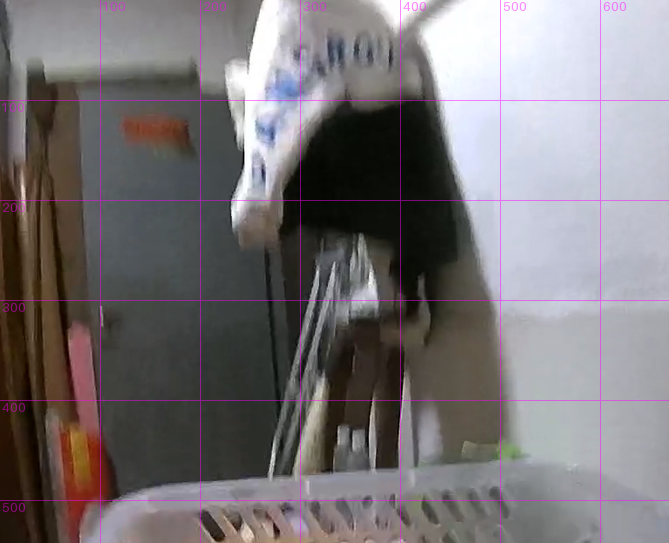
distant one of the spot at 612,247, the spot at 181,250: the spot at 181,250
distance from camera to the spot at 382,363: 5ft
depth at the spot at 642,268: 3ft
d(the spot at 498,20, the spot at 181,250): 6ft
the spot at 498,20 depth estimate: 4ft
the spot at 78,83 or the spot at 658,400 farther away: the spot at 78,83
